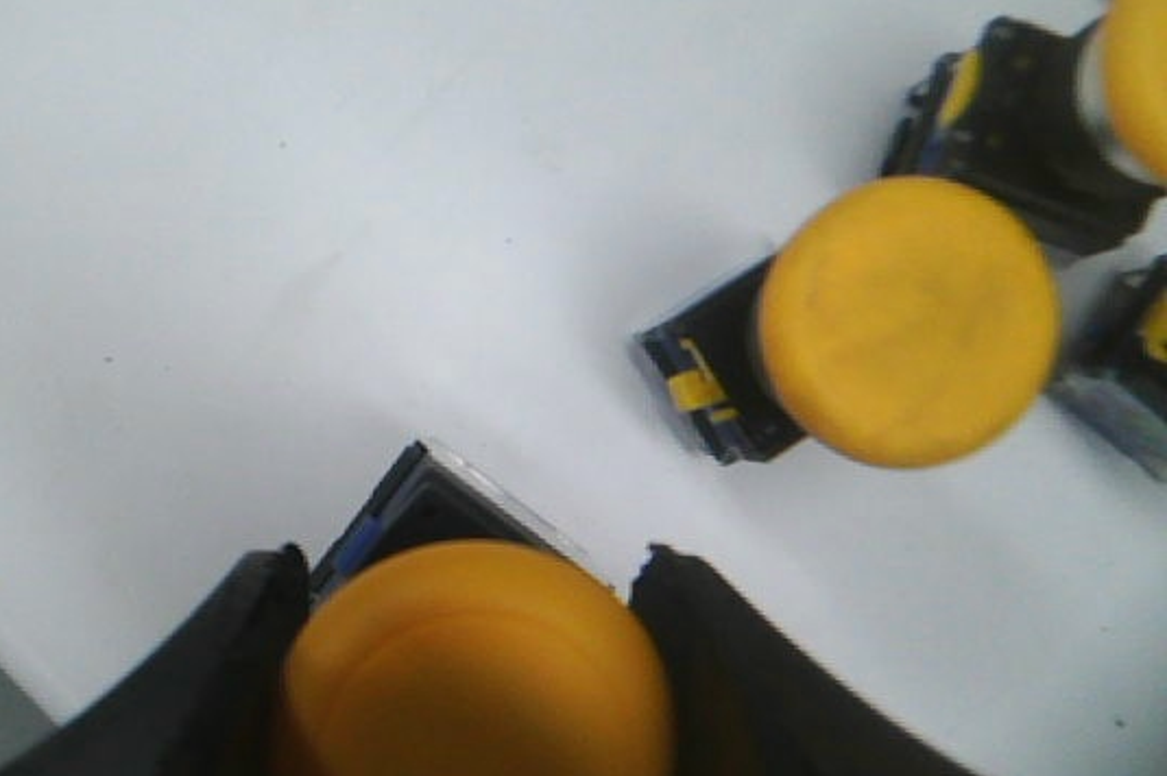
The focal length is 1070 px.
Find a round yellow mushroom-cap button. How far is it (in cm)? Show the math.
Location: (908, 299)
Edge pixels: (804, 427), (1013, 219)
Span in the image = √((1013 − 804)² + (427 − 219)²) = 295 px
True span ≈ 3.7 cm
Distance = focal length × true span / span in the image = 1070 × 3.7 / 295 = 13.4 cm
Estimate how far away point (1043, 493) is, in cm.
21.5
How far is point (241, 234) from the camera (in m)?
0.207
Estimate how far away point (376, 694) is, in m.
0.101
